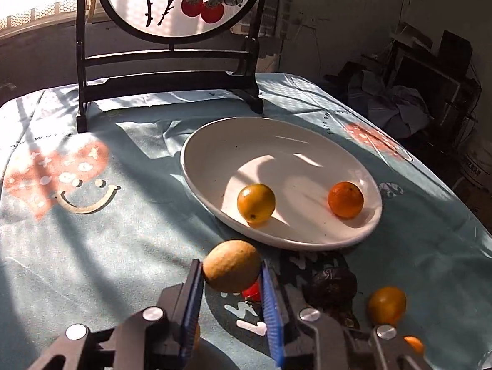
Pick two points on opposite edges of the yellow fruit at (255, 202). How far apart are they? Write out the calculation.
Real span ≈ 3.8 cm
Opposite edges: (243, 188), (269, 218)
Span in pixels = √((269 − 243)² + (218 − 188)²) = 40 px
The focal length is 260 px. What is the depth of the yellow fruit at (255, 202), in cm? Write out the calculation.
Depth = focal length × real span ÷ span in pixels = 260 × 3.8 ÷ 40 = 24.7 cm
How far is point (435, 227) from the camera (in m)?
0.30
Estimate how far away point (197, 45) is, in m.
0.96
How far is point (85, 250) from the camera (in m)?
0.21
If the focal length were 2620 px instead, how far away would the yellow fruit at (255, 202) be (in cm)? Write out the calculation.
Depth = focal length × real span ÷ span in pixels = 2620 × 3.8 ÷ 40 = 248.9 cm
